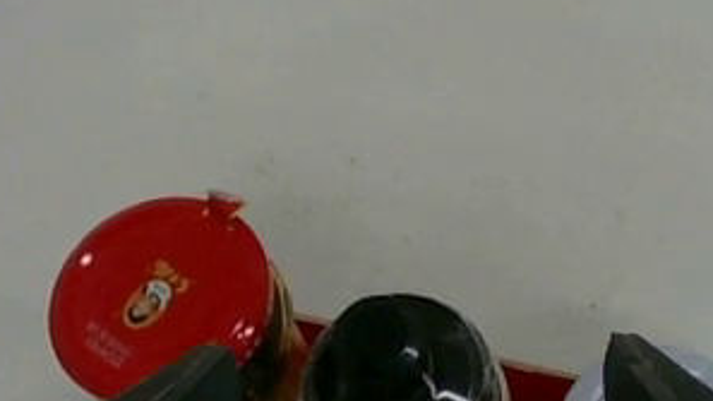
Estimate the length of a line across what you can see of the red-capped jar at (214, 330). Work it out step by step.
Actual size ≈ 6.2 cm
Edge pixels: (89, 393), (289, 293)
Size in the image = √((289 - 89)² + (393 - 293)²) = 224 px
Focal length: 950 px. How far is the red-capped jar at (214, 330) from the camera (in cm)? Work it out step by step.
Depth = focal length · actual size / size in the image = 950 · 6.2 / 224 = 26.3 cm
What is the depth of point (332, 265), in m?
0.43
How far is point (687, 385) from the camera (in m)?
0.12
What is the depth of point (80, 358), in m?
0.26
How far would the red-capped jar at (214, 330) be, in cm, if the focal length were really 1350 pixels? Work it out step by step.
Depth = focal length · actual size / size in the image = 1350 · 6.2 / 224 = 37.4 cm
